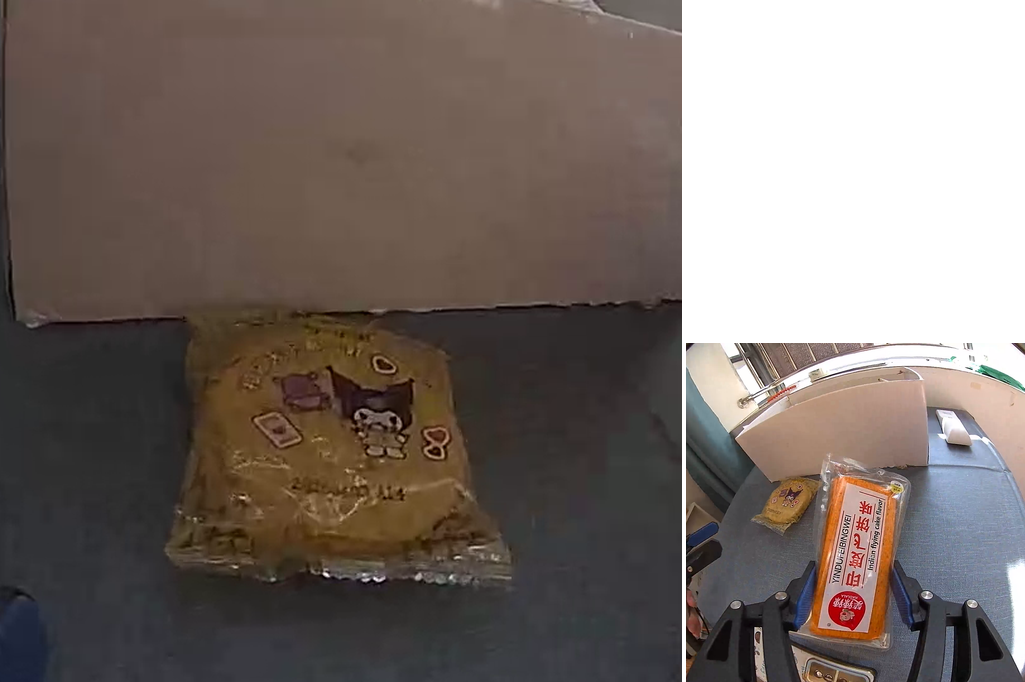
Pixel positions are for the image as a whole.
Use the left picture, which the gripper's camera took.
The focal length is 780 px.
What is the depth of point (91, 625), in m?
0.168
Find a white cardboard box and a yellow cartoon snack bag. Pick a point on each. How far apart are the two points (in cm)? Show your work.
White cardboard box: at (387, 149), depth ~ 21.5 cm
Yellow cartoon snack bag: at (334, 452), depth ~ 20.1 cm
Gap in the image plane ~ 8.5 cm
Depth gap = 21.5 - 20.1 = 1.4 cm
Total distance = sqrt(gap in the image plane**2 + depth gap**2) = sqrt(8.5**2 + 1.4**2) = 8.6 cm
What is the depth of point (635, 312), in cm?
31.5
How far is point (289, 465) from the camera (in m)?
0.193
